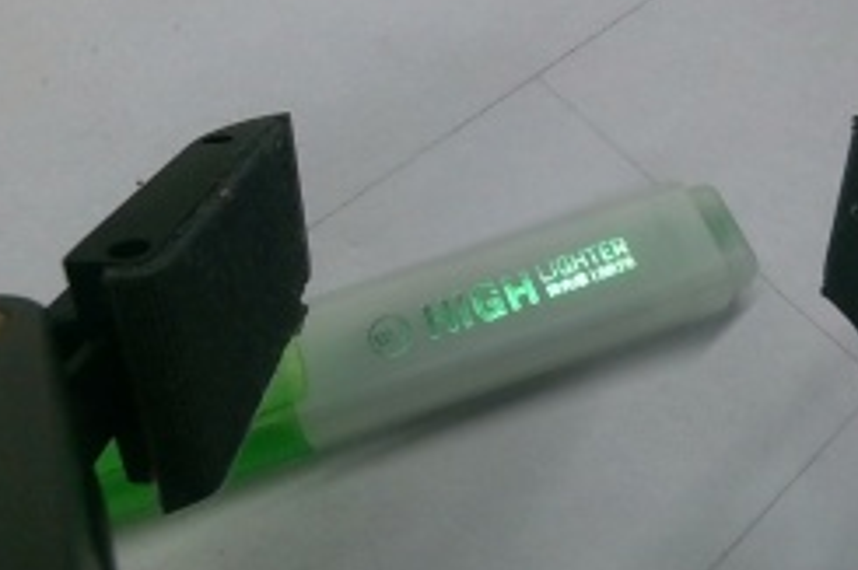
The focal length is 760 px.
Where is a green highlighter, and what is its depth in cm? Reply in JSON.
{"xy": [432, 333], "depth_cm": 12.4}
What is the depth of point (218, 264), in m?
0.082
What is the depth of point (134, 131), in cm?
15.8
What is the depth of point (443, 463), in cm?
12.7
